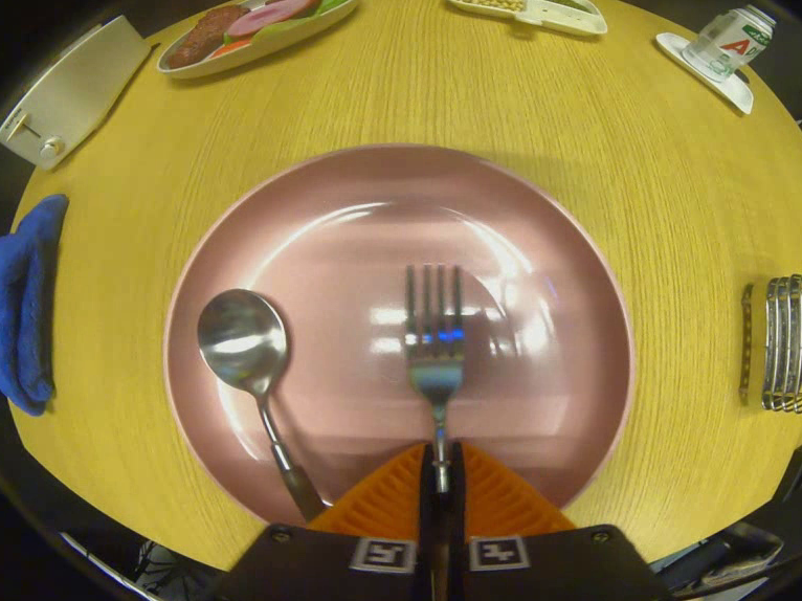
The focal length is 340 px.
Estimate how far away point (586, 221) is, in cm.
16.7
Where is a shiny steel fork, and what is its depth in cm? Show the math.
Position in the image: (432, 339)
Endpoints: (409, 379), (462, 379)
Size in pixels = 462 - 409 = 53 px
Actual size ≈ 2.2 cm
Depth = focal length * actual size / size in pixels = 340 * 2.2 / 53 = 14.1 cm
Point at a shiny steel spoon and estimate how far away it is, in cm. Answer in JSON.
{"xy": [242, 331], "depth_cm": 12.8}
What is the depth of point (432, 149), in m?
0.130
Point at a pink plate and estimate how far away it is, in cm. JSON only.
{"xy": [381, 208], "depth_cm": 14.5}
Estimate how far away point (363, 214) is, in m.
0.144
